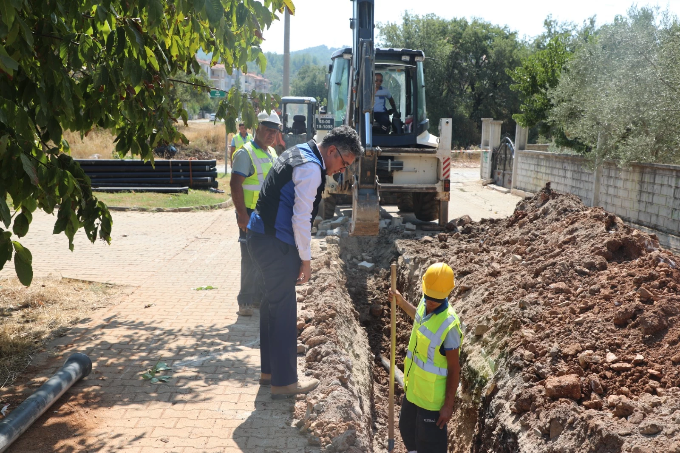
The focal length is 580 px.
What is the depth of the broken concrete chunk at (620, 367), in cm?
388.7
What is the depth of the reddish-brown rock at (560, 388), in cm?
386.7
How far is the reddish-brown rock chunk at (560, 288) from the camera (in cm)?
537.9
